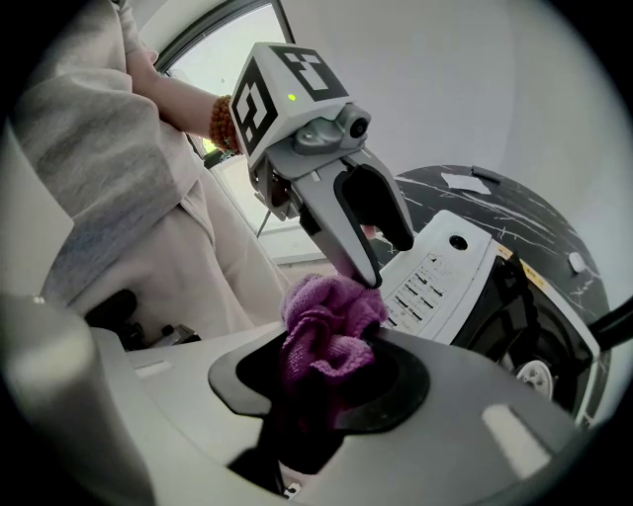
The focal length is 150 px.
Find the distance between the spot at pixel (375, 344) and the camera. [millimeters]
Maybe 71 mm.
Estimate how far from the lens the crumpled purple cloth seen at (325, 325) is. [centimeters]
I'd estimate 8.2 cm.
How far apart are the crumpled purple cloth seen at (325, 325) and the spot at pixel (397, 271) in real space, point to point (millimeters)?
90 mm
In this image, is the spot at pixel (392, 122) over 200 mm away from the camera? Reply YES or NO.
YES.
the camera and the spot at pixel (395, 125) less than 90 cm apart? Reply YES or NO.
YES.
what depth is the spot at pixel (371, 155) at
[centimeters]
13.2 cm, roughly.
